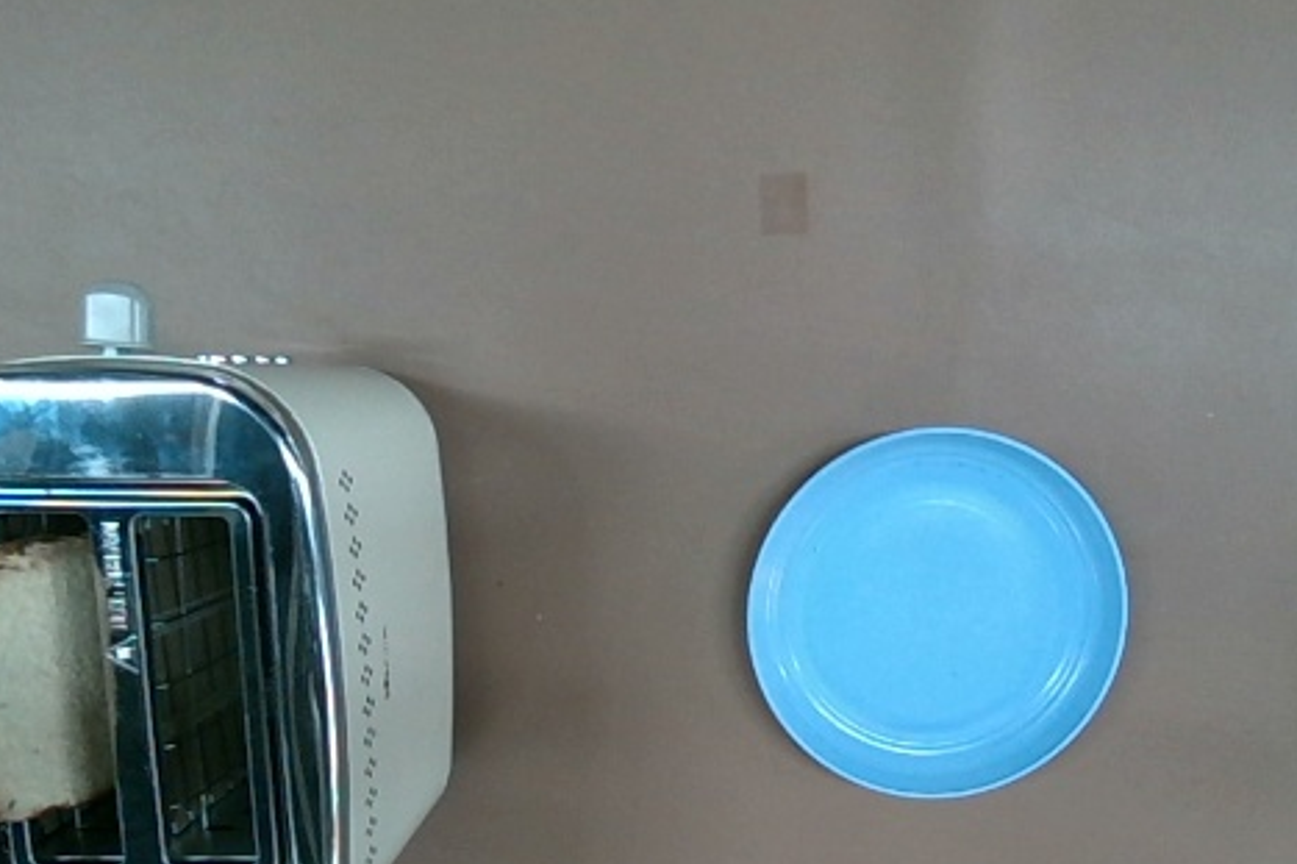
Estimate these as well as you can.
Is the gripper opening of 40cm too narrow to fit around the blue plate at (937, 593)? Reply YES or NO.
NO.

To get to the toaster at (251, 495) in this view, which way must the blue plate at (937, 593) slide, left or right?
Left.

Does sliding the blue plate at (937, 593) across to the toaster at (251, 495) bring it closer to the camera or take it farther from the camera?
Closer.

